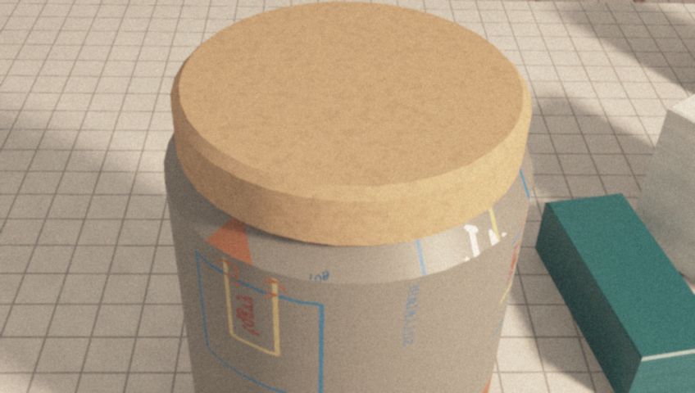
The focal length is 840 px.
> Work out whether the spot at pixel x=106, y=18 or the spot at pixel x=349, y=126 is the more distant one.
spot at pixel x=106, y=18
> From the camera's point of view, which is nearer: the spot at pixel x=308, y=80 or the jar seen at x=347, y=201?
jar seen at x=347, y=201
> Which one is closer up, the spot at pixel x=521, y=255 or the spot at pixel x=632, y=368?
spot at pixel x=632, y=368
